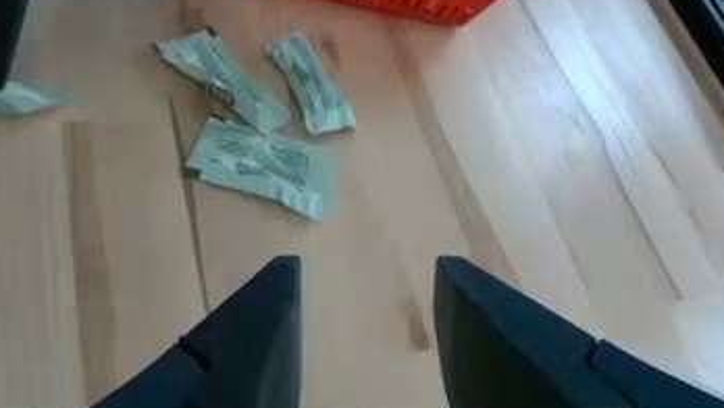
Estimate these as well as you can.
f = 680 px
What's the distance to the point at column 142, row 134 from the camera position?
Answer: The depth is 26.8cm.
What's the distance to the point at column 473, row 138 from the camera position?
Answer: The depth is 33.9cm.
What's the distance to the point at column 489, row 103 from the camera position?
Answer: The depth is 35.7cm.
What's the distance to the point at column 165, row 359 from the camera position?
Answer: The depth is 7.2cm.
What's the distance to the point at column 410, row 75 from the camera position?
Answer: The depth is 34.4cm.
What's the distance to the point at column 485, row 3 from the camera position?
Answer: The depth is 34.9cm.
